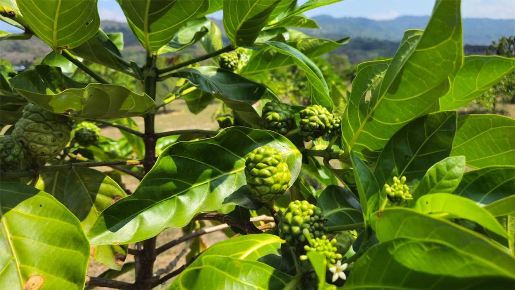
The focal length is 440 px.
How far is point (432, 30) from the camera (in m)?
0.30
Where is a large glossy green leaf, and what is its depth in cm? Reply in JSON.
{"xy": [189, 184], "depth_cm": 38.3}
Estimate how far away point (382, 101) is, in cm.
36.0
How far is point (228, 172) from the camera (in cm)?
39.7
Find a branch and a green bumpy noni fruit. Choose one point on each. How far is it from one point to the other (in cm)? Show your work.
Branch: pixel (215, 228), depth ≈ 57.6 cm
Green bumpy noni fruit: pixel (41, 133), depth ≈ 43.6 cm
Offset across the image ≈ 19.8 cm
Depth offset = 57.6 − 43.6 = 14.0 cm
Total distance = √(offset across the image² + depth offset²) = √(19.8² + 14.0²) = 24.2 cm
